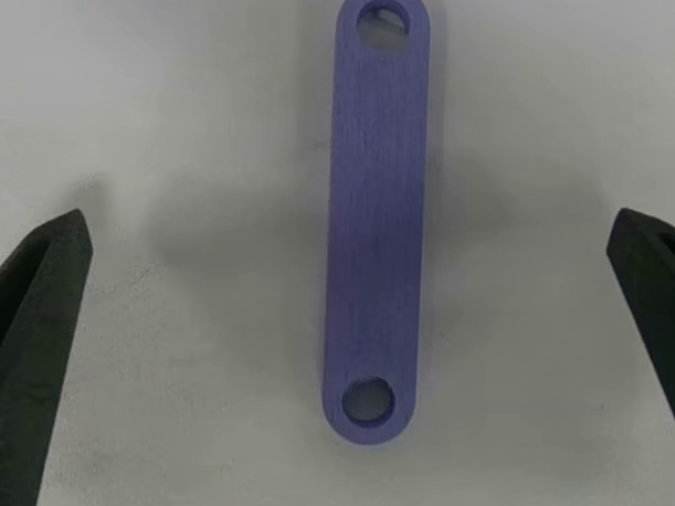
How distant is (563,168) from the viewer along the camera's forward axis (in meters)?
0.145

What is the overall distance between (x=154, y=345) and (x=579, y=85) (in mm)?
100

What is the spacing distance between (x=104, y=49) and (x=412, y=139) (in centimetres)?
6.4

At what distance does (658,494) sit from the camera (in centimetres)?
14.5

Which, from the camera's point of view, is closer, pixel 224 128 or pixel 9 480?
pixel 9 480

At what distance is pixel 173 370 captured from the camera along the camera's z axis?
141mm

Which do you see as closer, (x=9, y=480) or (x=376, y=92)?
(x=9, y=480)

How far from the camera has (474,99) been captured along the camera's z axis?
0.145m

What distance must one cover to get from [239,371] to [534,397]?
0.194 feet

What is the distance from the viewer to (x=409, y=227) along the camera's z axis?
138 mm

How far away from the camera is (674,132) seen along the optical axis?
147 millimetres

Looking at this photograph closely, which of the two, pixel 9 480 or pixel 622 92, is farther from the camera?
pixel 622 92

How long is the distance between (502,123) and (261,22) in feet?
0.172

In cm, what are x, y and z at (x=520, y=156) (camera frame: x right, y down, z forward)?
(3.7, -1.9, 14.5)

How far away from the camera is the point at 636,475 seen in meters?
0.145

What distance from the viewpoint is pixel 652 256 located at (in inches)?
4.38

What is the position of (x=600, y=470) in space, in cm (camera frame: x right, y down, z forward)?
(5.2, 4.4, 14.4)

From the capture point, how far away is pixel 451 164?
0.144m

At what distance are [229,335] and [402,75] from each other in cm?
6.1

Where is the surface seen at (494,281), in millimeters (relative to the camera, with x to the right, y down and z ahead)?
(31, 6, 144)

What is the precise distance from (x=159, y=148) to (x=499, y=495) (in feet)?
0.319
